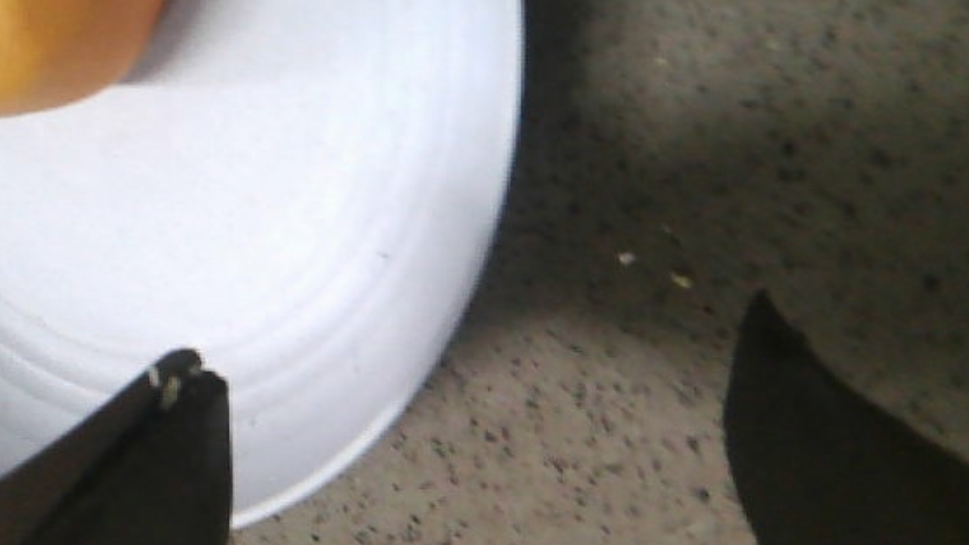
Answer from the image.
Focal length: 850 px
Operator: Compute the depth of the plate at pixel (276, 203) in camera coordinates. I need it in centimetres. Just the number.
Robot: 19.7
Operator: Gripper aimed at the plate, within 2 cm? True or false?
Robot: false
